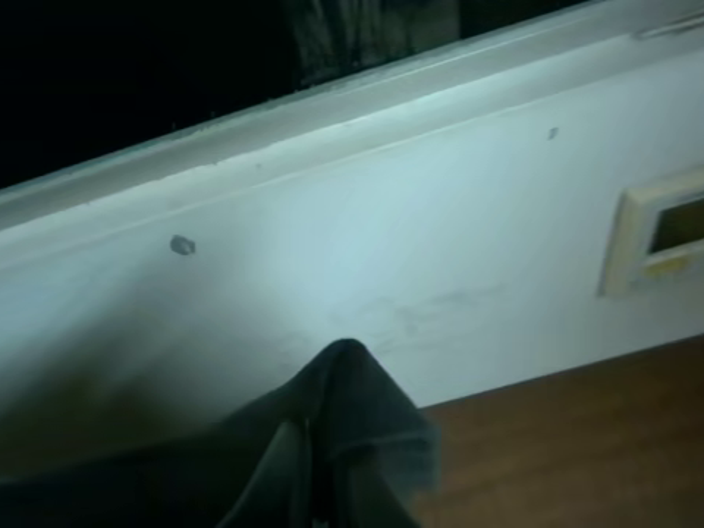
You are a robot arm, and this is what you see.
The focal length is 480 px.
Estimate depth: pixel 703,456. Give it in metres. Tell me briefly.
Pixel 703,456 sits 0.494 m from the camera.
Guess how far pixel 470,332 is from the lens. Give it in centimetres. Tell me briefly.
Relative to the camera, pixel 470,332 sits at a depth of 48.0 cm.
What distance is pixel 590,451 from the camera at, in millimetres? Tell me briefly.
Seen from the camera, pixel 590,451 lies at a depth of 516 mm.
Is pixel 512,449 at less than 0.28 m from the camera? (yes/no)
no
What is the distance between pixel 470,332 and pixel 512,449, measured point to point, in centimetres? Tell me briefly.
Between pixel 470,332 and pixel 512,449, the distance is 15.5 cm.
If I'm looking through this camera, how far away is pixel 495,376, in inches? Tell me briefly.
Looking through the camera, pixel 495,376 is about 21.6 in away.
